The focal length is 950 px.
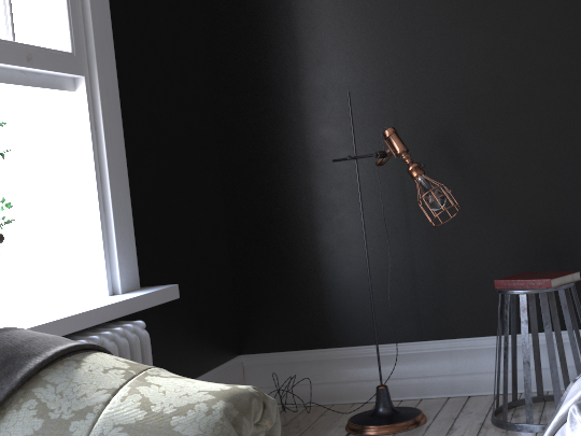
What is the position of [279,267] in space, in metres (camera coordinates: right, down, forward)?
(-0.06, 0.30, 5.86)

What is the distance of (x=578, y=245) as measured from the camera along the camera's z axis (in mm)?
5266

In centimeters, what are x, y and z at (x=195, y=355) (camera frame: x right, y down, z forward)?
(-52, 76, 540)

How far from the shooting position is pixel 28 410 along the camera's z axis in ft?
5.68

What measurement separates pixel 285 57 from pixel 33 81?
2.01 meters

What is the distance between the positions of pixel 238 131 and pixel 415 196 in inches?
46.3

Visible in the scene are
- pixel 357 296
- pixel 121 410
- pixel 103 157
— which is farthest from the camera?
pixel 357 296

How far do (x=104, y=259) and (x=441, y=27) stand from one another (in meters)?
2.38

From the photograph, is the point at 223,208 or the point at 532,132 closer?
the point at 532,132

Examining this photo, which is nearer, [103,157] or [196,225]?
[103,157]

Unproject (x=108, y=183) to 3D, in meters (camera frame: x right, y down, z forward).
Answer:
(-0.82, -0.16, 4.42)

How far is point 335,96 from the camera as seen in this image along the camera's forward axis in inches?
224

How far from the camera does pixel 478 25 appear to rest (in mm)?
5372

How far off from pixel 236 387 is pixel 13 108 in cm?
320

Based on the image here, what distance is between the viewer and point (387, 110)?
18.3 ft

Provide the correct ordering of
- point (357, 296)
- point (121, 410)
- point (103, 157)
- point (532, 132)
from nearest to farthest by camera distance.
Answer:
point (121, 410), point (103, 157), point (532, 132), point (357, 296)

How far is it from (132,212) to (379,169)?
59.7 inches

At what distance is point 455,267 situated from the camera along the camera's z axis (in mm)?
5504

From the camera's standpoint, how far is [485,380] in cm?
545

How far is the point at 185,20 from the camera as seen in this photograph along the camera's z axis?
224 inches

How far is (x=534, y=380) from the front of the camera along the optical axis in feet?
17.6

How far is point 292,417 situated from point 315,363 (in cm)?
37

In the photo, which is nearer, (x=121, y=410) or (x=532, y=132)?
(x=121, y=410)
